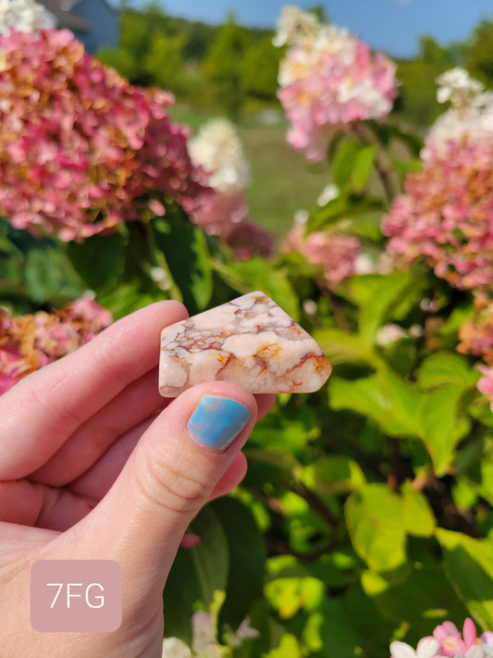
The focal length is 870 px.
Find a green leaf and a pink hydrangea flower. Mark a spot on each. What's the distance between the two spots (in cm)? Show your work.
Green leaf: pixel (196, 575), depth ~ 63.1 cm
Pink hydrangea flower: pixel (331, 86), depth ~ 77.6 cm
Gap in the image plane ~ 41.1 cm
Depth gap = 77.6 - 63.1 = 14.5 cm
Straight-line distance = sqrt(gap in the image plane**2 + depth gap**2) = sqrt(41.1**2 + 14.5**2) = 43.6 cm
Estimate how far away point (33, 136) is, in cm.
63.9
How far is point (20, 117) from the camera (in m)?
0.643
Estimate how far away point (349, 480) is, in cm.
75.8
